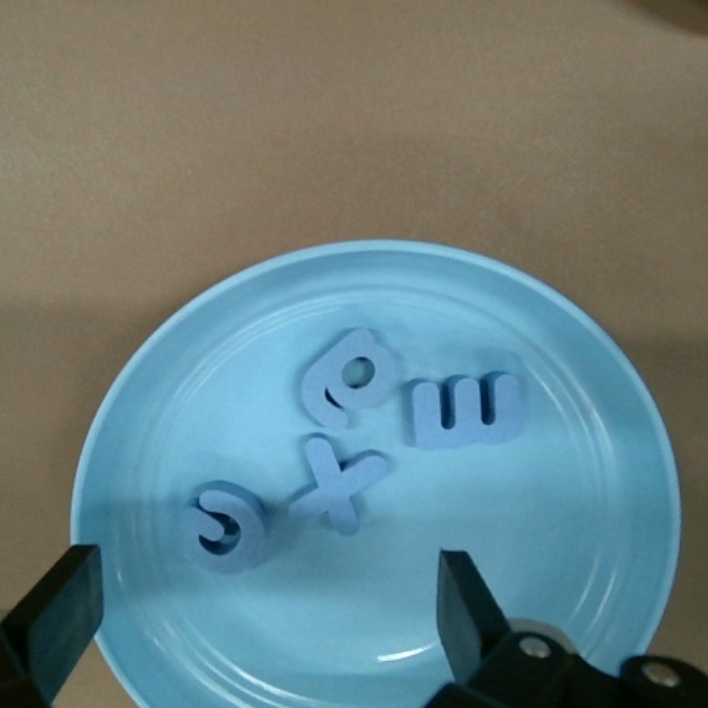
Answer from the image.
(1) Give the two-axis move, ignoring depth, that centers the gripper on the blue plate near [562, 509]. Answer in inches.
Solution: Right 4.0 inches, up 0.2 inches.
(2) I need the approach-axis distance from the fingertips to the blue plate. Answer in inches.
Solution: Approx. 1.6 inches.
